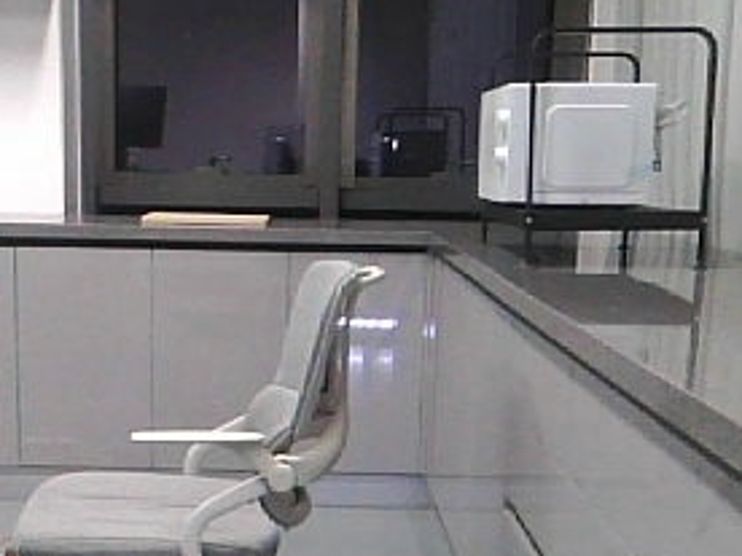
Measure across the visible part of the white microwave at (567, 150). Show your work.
Physical size ≈ 23.5 cm
Opposite edges: (567, 84), (567, 202)
Size in the image = 202 - 84 = 118 px
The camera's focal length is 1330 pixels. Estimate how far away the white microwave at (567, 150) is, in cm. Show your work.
Distance from the camera = focal length * physical size / size in the image = 1330 * 23.5 / 118 = 264.9 cm
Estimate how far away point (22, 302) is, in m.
3.866
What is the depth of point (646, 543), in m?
1.413
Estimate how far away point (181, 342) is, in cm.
388.1
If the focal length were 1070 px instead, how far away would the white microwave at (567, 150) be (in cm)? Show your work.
Distance from the camera = focal length * physical size / size in the image = 1070 * 23.5 / 118 = 213.1 cm
